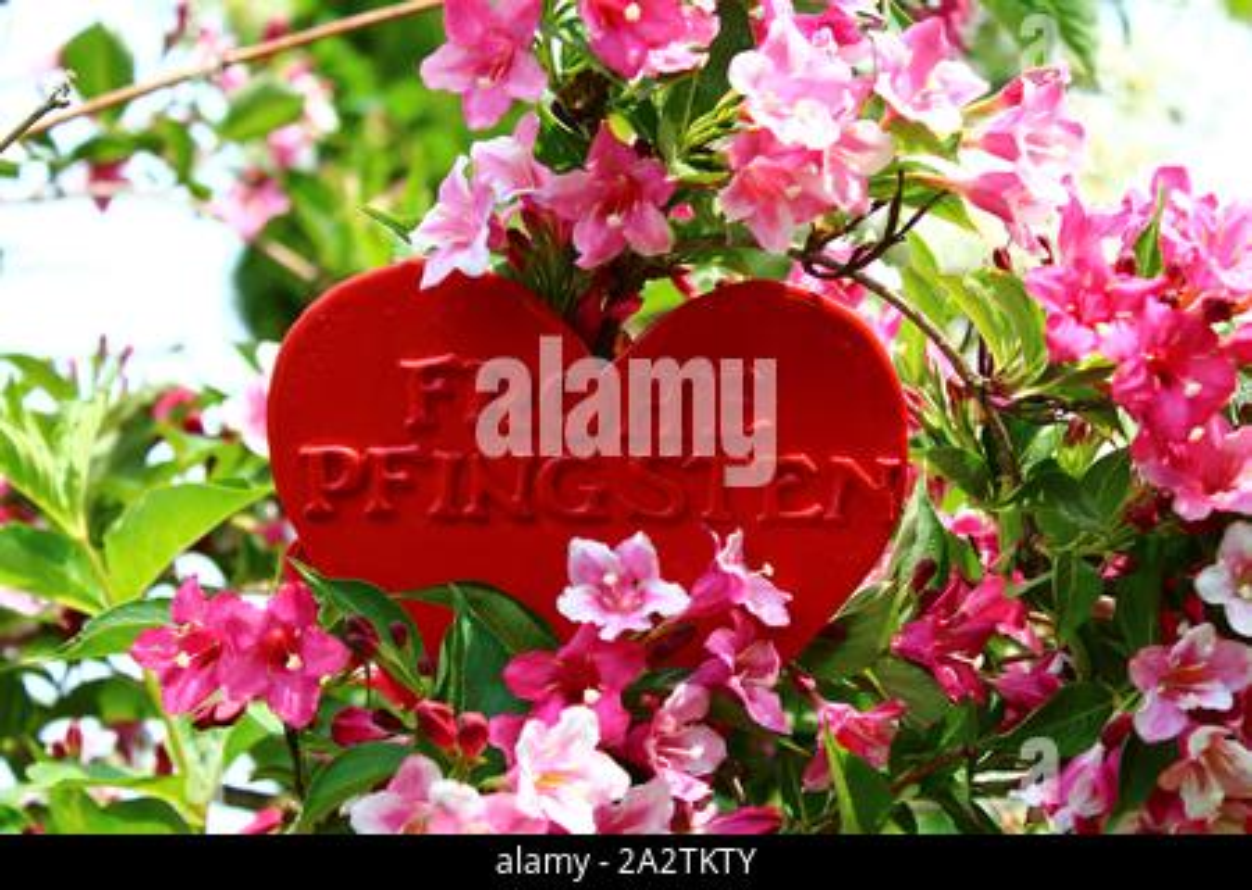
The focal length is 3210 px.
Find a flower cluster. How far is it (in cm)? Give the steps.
Pixel: (240, 654)
Opposite edges: (132, 652), (346, 657)
Size in pixels = sqrt((346 - 132)^2 + (657 - 652)^2) = 214 px
Actual size ≈ 5.9 cm
Distance from the camera = focal length * actual size / size in pixels = 3210 * 5.9 / 214 = 88.5 cm
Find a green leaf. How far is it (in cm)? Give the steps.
Pixel: (168, 529)
Opposite edges: (109, 571), (262, 488)
Size in pixels = sqrt((262 - 109)^2 + (571 - 488)^2) = 174 px
Actual size ≈ 5.9 cm
Distance from the camera = focal length * actual size / size in pixels = 3210 * 5.9 / 174 = 108.8 cm
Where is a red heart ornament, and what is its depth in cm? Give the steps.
Pixel: (527, 513)
Opposite edges: (271, 429), (905, 463)
Size in pixels = sqrt((905 - 271)^2 + (463 - 429)^2) = 635 px
Actual size ≈ 17.7 cm
Distance from the camera = focal length * actual size / size in pixels = 3210 * 17.7 / 635 = 89.5 cm
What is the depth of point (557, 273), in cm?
90.8
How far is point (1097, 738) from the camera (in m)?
0.886
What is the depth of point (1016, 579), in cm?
94.1
